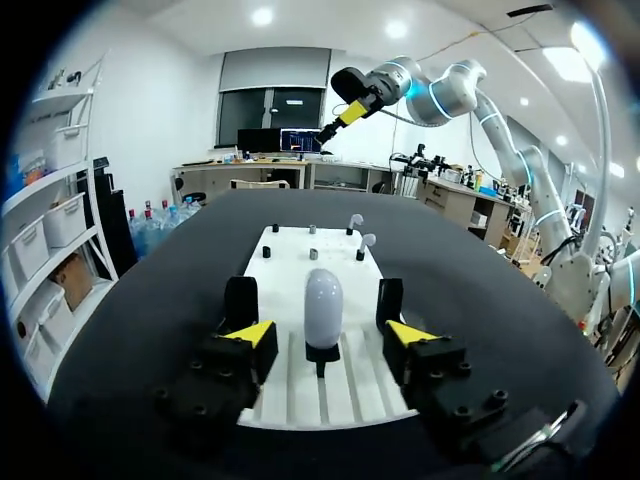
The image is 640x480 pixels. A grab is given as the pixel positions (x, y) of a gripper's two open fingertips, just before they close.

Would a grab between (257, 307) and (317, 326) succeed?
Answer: No

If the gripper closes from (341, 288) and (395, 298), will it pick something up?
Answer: No

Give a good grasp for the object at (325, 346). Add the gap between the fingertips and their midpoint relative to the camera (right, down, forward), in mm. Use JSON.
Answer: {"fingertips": [[287, 322], [356, 324]], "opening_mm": 46, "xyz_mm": [-5, 52, 131]}

